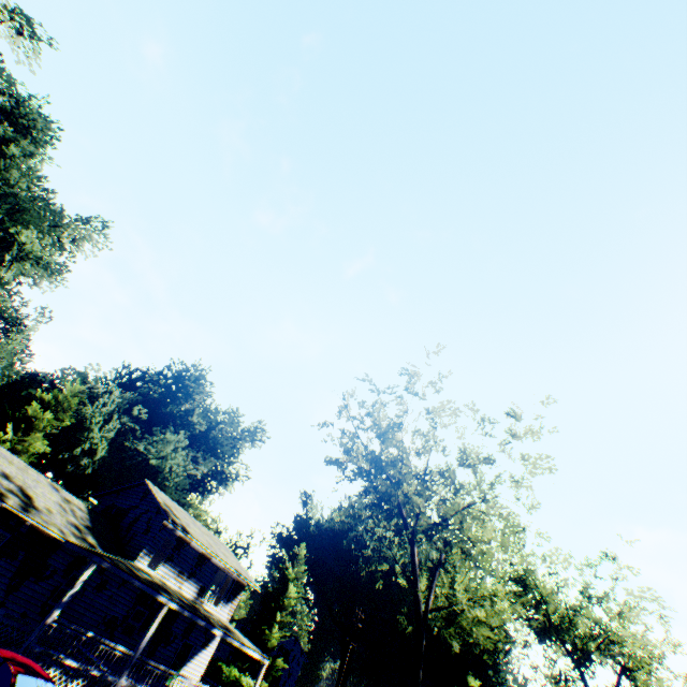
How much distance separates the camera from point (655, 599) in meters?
32.4

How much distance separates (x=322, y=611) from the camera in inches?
2618

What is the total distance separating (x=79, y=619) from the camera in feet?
63.4

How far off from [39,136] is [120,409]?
3090cm

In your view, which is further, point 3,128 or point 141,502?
point 3,128

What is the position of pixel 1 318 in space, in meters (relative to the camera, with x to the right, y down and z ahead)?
(-76.08, -5.61, 76.44)

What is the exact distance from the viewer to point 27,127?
116ft

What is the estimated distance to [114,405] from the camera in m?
39.1

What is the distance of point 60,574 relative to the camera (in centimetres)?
1886

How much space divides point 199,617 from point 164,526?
6447mm

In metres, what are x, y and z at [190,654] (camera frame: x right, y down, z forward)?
(-10.76, 21.85, 24.16)

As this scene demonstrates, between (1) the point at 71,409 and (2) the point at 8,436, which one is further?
(1) the point at 71,409

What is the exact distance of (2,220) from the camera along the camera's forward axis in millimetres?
35500

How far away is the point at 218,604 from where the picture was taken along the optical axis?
26672mm

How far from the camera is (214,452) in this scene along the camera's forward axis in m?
46.7

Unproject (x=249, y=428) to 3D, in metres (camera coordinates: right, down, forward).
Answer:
(-13.00, 11.81, 47.53)

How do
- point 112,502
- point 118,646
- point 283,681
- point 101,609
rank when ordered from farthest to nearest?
point 283,681 → point 112,502 → point 101,609 → point 118,646

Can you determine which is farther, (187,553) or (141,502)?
(141,502)

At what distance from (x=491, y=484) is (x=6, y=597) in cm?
2672

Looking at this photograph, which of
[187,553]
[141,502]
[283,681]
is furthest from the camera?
[283,681]

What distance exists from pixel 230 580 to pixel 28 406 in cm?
2347

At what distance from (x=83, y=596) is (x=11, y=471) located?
322 inches

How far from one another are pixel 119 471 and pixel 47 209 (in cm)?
2969
